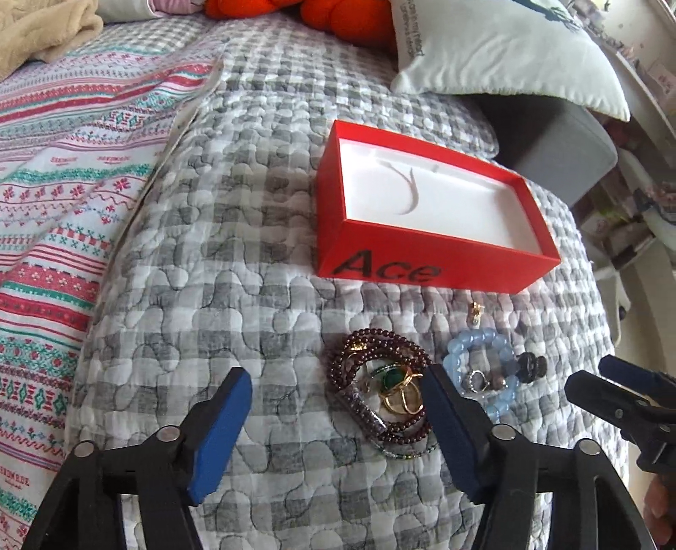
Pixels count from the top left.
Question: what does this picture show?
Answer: a gripper above a checked quilt with beaded jewellery, a dark clip and an open red box on it.

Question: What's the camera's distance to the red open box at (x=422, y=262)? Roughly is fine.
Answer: ~19 centimetres

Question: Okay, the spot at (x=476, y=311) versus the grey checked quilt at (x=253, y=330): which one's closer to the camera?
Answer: the grey checked quilt

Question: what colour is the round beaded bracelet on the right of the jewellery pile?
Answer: it's a pale, milky blue.

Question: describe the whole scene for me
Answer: a gripper with black and blue fingers is reaching over a grey and white checked quilt, where some beaded jewellery and a small dark clip are lying. an open red box with a white inside and "Ace" written on its side sits just beyond them. there's a patterned red, green and white fabric on the left and a pale cushion at the top right.

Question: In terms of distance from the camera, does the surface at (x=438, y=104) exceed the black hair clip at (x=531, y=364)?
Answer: yes

